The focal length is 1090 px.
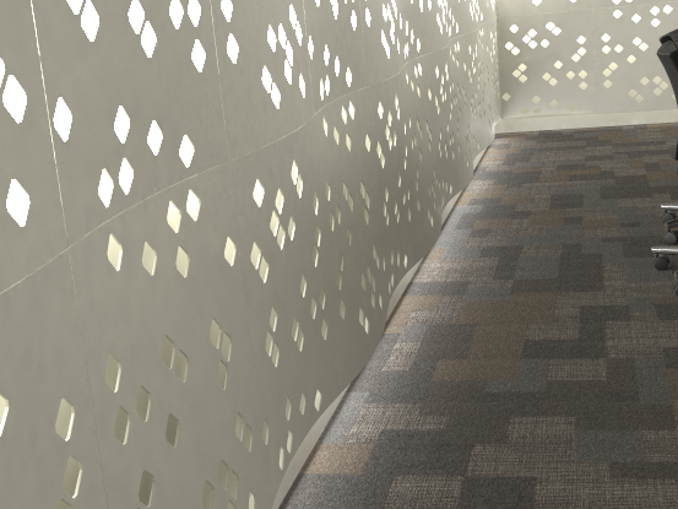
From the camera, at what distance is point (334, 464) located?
2.42m

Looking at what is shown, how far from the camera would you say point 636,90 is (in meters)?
6.80

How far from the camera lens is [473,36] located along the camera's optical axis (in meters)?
5.41

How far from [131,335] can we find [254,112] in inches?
24.3

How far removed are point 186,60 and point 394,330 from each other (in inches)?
69.6

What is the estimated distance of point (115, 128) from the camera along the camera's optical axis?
1.55m

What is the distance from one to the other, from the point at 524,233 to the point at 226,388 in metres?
2.78

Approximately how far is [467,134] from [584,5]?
2110mm

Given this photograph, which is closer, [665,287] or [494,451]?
[494,451]

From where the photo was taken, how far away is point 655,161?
223 inches

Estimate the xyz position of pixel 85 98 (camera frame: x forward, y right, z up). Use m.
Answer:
(1.34, -0.31, 0.19)

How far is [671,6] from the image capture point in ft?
21.8

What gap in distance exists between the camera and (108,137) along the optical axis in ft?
4.63

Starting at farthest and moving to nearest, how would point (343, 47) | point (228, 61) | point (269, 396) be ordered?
point (343, 47) → point (269, 396) → point (228, 61)

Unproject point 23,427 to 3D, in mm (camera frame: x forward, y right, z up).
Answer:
(1141, -331, -182)

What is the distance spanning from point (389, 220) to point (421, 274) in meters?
0.74

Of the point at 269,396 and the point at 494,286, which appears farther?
the point at 494,286

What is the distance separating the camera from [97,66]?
1374 mm

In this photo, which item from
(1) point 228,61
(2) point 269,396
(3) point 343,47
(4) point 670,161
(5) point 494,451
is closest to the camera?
(1) point 228,61

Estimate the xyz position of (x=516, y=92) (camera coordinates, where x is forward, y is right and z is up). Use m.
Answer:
(6.98, 1.14, 1.04)

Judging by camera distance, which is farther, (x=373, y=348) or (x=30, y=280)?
(x=373, y=348)

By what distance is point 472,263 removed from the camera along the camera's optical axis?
4009 mm

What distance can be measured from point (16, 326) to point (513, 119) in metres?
6.29
